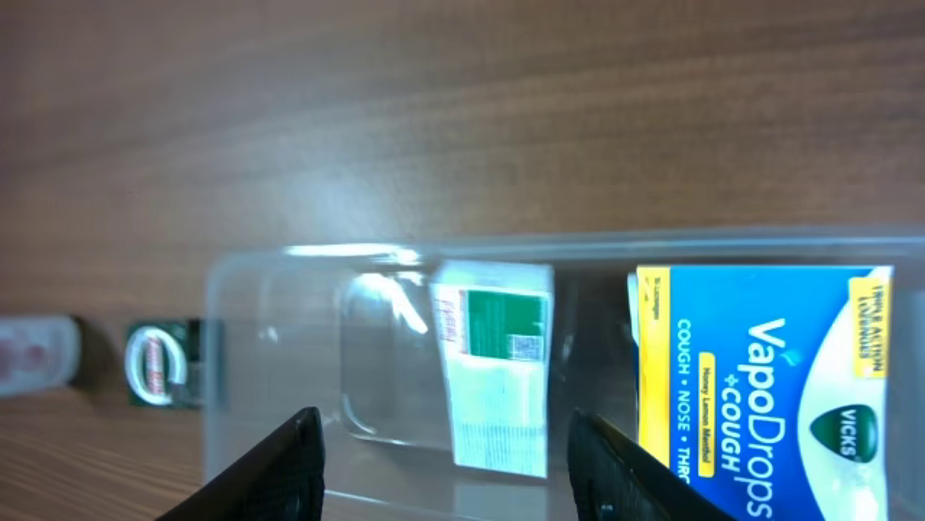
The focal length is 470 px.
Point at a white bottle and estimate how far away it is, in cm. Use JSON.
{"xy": [39, 339], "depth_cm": 37.1}
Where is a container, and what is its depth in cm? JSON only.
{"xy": [312, 342], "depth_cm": 32.2}
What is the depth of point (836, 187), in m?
0.23
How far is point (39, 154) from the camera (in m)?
0.42
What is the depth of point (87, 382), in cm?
39.1
